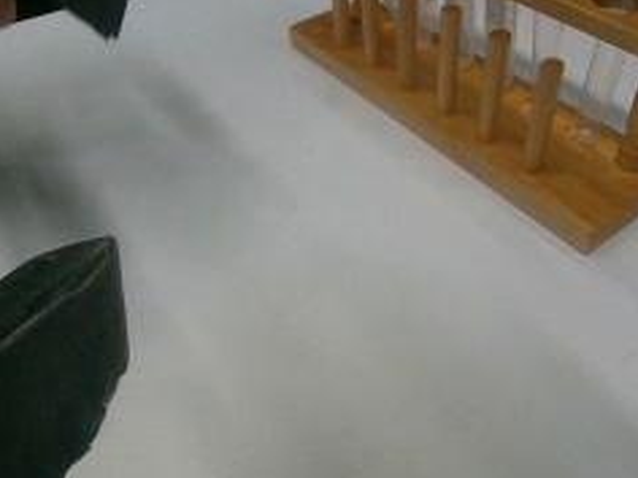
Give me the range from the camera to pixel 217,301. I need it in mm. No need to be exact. 254
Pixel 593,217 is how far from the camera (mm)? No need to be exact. 248
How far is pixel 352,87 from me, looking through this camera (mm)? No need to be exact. 351
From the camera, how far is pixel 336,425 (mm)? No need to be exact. 211
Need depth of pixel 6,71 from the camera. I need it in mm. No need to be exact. 396
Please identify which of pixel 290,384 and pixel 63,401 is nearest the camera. pixel 63,401
